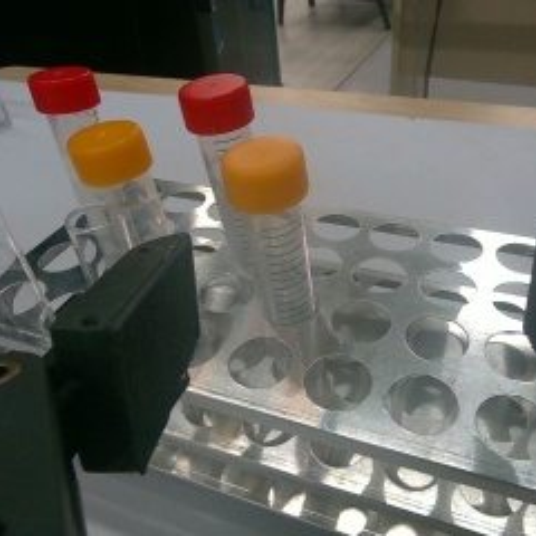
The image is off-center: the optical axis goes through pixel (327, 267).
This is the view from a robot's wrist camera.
Operator: quick one: x, y, z of the orange-capped tube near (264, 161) from the camera in metres? axes x forward, y right, z down.
Robot: 0.116, -0.015, -0.025
